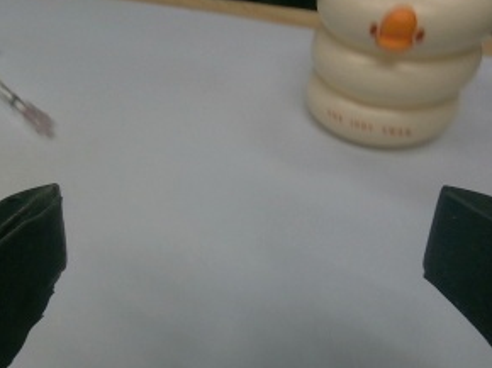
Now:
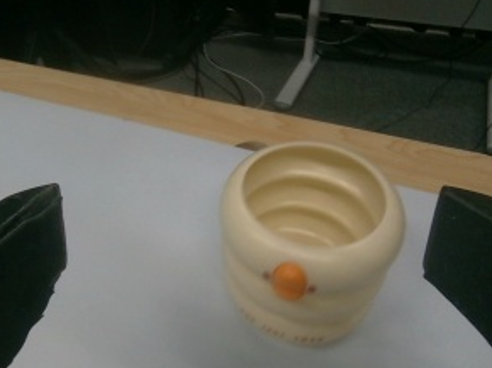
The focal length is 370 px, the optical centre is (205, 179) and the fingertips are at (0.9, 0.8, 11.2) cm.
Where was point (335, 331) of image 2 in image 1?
[425, 121]
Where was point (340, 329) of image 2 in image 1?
[431, 120]
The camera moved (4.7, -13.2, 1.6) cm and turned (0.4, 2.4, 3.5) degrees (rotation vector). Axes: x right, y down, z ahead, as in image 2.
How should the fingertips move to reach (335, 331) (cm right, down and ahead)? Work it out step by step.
Same point in image 1: (425, 121)
Lens distortion: small
With the camera's turn undone = (425, 121) rotated by (-0.4, -2.4, -3.5) degrees = (401, 112)
Shift in y = 112 − 331 = -219 px
Pixels from centre = 112 − 179 = -67 px
Depth = (focal length × move down − pixels from centre × move ahead) / shift = (370 × (-13.2) − (-67) × 1.6) / (-219) = (-4884 − (-107.2)) / (-219) = -4776.8 / (-219) = 21.8 cm
Right of the camera = (x − centre x) × depth / focal length = (335 − 205) × 21.8 / 370 = 7.7 cm
Down from the camera = (y − centre y) × depth / focal length = (331 − 179) × 21.8 / 370 = 9.0 cm
Offset = (right, down, depth) − fingertips = (7.7, 9.0, 21.8) − (0.9, 0.8, 11.2) = (6.8, 8.2, 10.6) cm
Is that point where the fingertips would close? no
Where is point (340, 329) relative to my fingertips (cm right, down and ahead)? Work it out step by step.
Same point in image 1: (431, 120)
Lens distortion: small
With the camera's turn undone = (431, 120) rotated by (-0.4, -2.4, -3.5) degrees = (406, 111)
Shift in y = 111 − 329 = -218 px
Pixels from centre = 111 − 179 = -68 px
Depth = (focal length × move down − pixels from centre × move ahead) / shift = (370 × (-13.2) − (-68) × 1.6) / (-218) = (-4884 − (-108.8)) / (-218) = -4775.2 / (-218) = 21.9 cm
Right of the camera = (x − centre x) × depth / focal length = (340 − 205) × 21.9 / 370 = 8.0 cm
Down from the camera = (y − centre y) × depth / focal length = (329 − 179) × 21.9 / 370 = 8.9 cm
Offset = (right, down, depth) − fingertips = (8.0, 8.9, 21.9) − (0.9, 0.8, 11.2) = (7.1, 8.1, 10.7) cm
Is that point where the fingertips would close? no
